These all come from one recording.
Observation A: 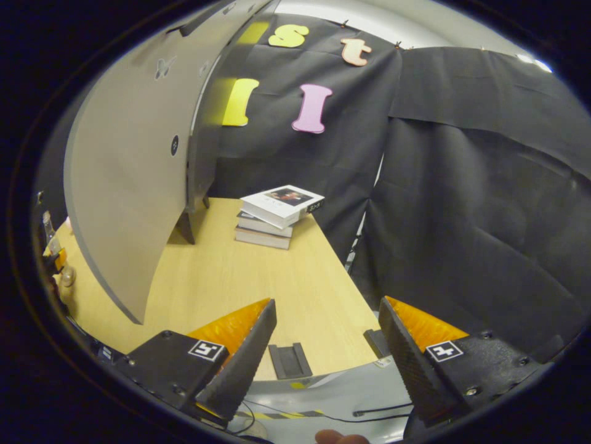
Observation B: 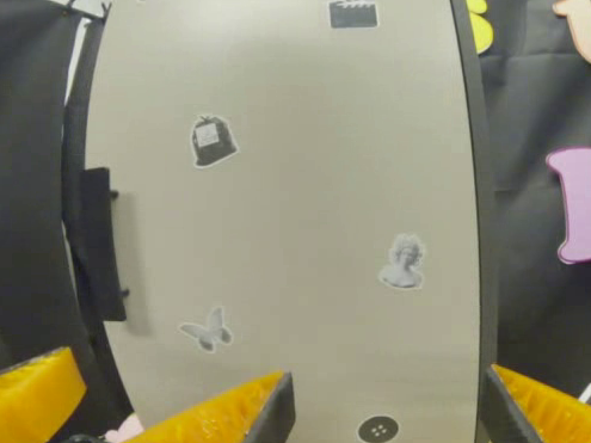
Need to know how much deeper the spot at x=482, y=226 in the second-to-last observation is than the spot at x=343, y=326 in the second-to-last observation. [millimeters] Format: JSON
{"estimate_mm": 153}
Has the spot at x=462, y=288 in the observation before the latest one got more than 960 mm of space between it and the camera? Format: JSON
{"estimate": false}
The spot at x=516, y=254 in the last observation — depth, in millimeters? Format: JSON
{"estimate_mm": 783}
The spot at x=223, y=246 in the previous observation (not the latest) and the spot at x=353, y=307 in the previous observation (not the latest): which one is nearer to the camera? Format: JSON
{"estimate": "spot at x=353, y=307 in the previous observation (not the latest)"}
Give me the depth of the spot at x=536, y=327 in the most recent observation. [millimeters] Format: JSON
{"estimate_mm": 761}
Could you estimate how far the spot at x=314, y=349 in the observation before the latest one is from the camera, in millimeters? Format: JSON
{"estimate_mm": 288}
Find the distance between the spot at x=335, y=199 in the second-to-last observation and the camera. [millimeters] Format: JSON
{"estimate_mm": 995}
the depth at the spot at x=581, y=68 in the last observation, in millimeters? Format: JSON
{"estimate_mm": 676}
